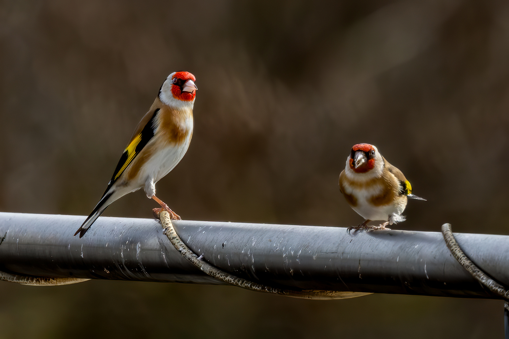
**Question:** Estimate the camera's range to the perched bird at <153, 145>. A rough figure will do.
**Answer:** 519mm

**Question:** How far back from the lens is the point at <146, 160>? A rough figure will do.
**Answer:** 520mm

**Question:** Find the distance between the point at <429, 278> and the camera. A rough figure will do.
**Answer:** 329mm

**Question:** Please report the distance between the lens and the point at <507, 269>. A rough figure will do.
**Answer:** 315mm

**Question:** In this picture, how far from the camera is the point at <317, 237>? A rough figure will do.
**Answer:** 353mm

